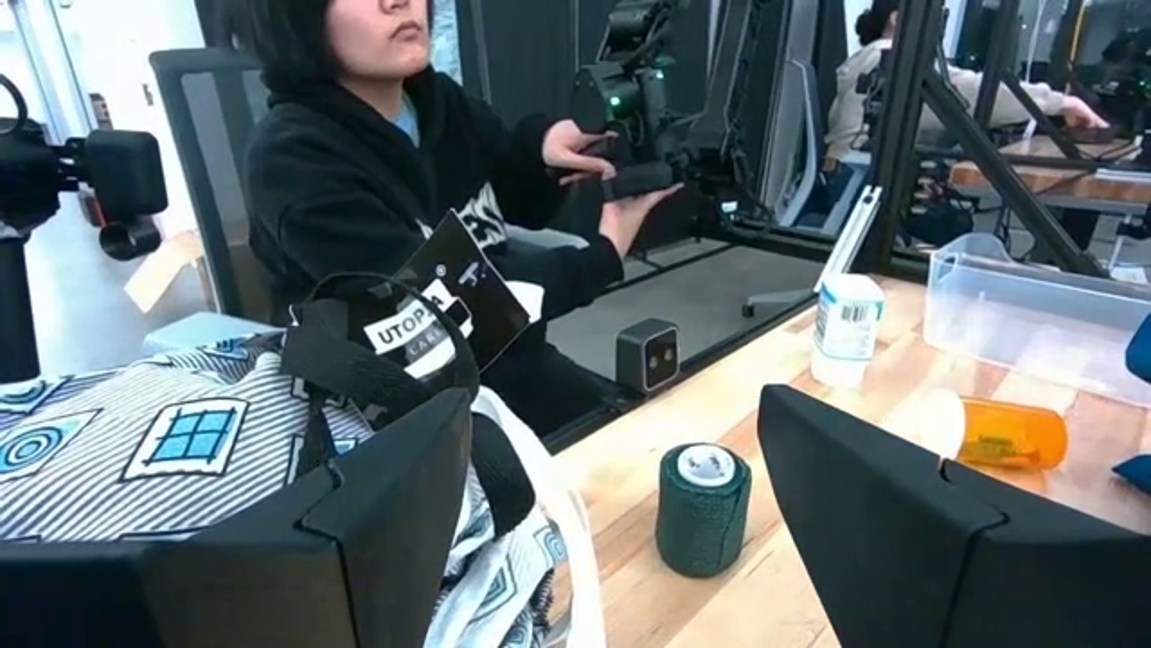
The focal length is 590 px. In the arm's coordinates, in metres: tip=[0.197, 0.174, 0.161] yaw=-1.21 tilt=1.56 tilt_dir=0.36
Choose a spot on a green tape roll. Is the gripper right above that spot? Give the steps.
Green tape roll: pixel (705, 476)
Where the gripper would land: below the image
Error right in the image ≈ 0.048 m
Error up in the image ≈ 0.145 m
Image right, in the arm's axes = (cos(yaw), sin(yaw)) = (cos(-1.21), sin(-1.21)) = (0.353, -0.936)
Image up, in the arm's axes = (-sin(yaw), cos(yaw)) = (0.936, 0.353)
Move = error right × image right + error up × image up = 0.048 × (0.353, -0.936) + 0.145 × (0.936, 0.353) = (0.153, 0.006) m
Goal = tip + move = (0.197, 0.174) + (0.153, 0.006) = (0.350, 0.180) m
Length of the move = √(0.153² + 0.006²) = 0.153 m
Lined up (within 0.02 m)? 0.153 ≥ 0.02, so no
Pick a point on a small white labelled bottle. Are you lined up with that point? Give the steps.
Small white labelled bottle: pixel (849, 312)
Where the gripper would land: below the image
Error right in the image ≈ 0.194 m
Error up in the image ≈ 0.319 m
Image right, in the arm's axes = (cos(yaw), sin(yaw)) = (cos(-1.21), sin(-1.21)) = (0.353, -0.936)
Image up, in the arm's axes = (-sin(yaw), cos(yaw)) = (0.936, 0.353)
Move = error right × image right + error up × image up = 0.194 × (0.353, -0.936) + 0.319 × (0.936, 0.353) = (0.367, -0.069) m
Goal = tip + move = (0.197, 0.174) + (0.367, -0.069) = (0.564, 0.105) m
Length of the move = √(0.367² + (-0.069)²) = 0.373 m
Lined up (within 0.02 m)? 0.373 ≥ 0.02, so no
